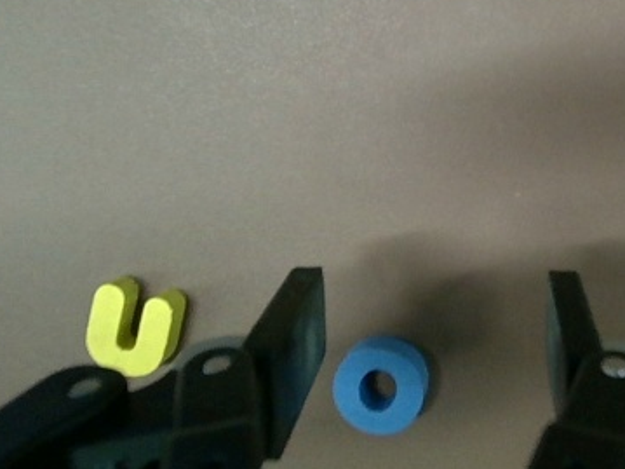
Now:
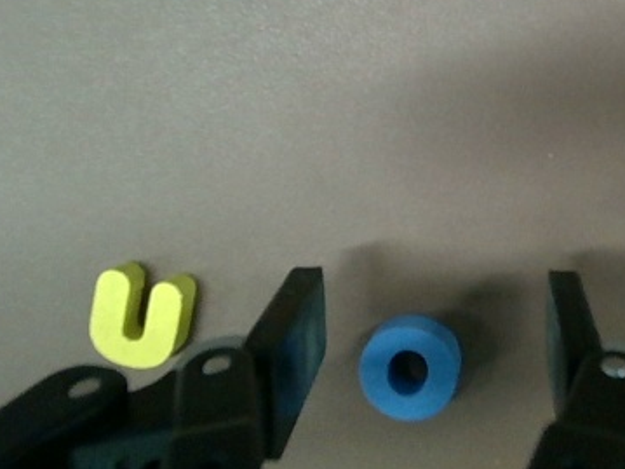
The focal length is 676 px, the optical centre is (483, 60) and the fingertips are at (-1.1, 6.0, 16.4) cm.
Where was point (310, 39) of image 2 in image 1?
[301, 77]
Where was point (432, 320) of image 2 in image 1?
[403, 342]
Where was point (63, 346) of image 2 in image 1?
[61, 351]
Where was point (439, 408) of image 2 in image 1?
[407, 424]
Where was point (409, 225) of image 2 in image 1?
[407, 231]
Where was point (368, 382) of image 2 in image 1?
[341, 398]
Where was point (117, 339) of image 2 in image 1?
[111, 348]
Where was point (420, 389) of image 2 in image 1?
[389, 406]
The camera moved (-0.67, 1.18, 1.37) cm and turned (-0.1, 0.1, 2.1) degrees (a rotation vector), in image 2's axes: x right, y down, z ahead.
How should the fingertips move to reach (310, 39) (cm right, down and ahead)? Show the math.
Same point in image 1: (301, 77)
Lens distortion: small
Without the rotation = (301, 77) rotated by (0.1, -0.1, -2.1) degrees = (300, 83)
Shift in y = 83 - 39 = 44 px
Pixels from centre = 83 - 60 = 23 px
Depth = (focal length * move down - pixels from centre * move ahead) / shift = (676 * 1.18 - 23 * 1.37) / 44 = (797.68 - 31.51) / 44 = 766.17 / 44 = 17.4 cm
Right of the camera = (x - centre x) * depth / focal length = (310 - 483) * 17.4 / 676 = -4.5 cm
Down from the camera = (y - centre y) * depth / focal length = (39 - 60) * 17.4 / 676 = -0.5 cm
Offset = (right, down, depth) - fingertips = (-4.5, -0.5, 17.4) - (-1.1, 6.0, 16.4) = (-3.4, -6.5, 1.0) cm
Is that point where the fingertips would close? no
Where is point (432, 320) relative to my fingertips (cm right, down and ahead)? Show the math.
Same point in image 1: (403, 342)
Lens distortion: small
Without the rotation = (403, 342) rotated by (0.1, -0.1, -2.1) degrees = (412, 343)
Shift in y = 343 - 320 = 23 px
Pixels from centre = 343 - 60 = 283 px
Depth = (focal length * move down - pixels from centre * move ahead) / shift = (676 * 1.18 - 283 * 1.37) / 23 = (797.68 - 387.71) / 23 = 409.97 / 23 = 17.8 cm
Right of the camera = (x - centre x) * depth / focal length = (432 - 483) * 17.8 / 676 = -1.3 cm
Down from the camera = (y - centre y) * depth / focal length = (320 - 60) * 17.8 / 676 = 6.8 cm
Offset = (right, down, depth) - fingertips = (-1.3, 6.8, 17.8) - (-1.1, 6.0, 16.4) = (-0.2, 0.8, 1.4) cm
Is that point where the fingertips would close? maybe
